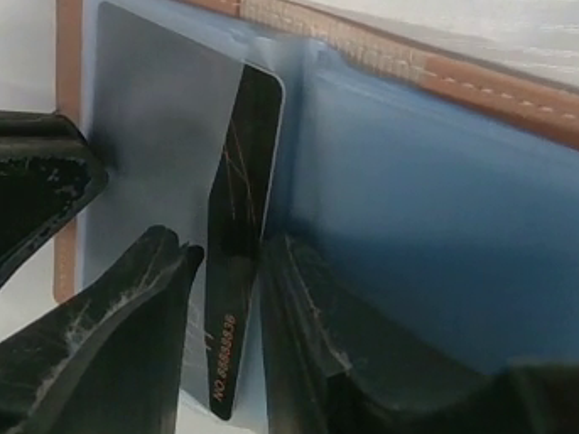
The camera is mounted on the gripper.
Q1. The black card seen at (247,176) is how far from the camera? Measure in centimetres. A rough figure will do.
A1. 15

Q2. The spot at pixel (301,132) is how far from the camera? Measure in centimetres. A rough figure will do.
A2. 14

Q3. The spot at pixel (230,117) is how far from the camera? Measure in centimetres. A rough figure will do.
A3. 14

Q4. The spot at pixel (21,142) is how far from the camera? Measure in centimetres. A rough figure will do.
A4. 15

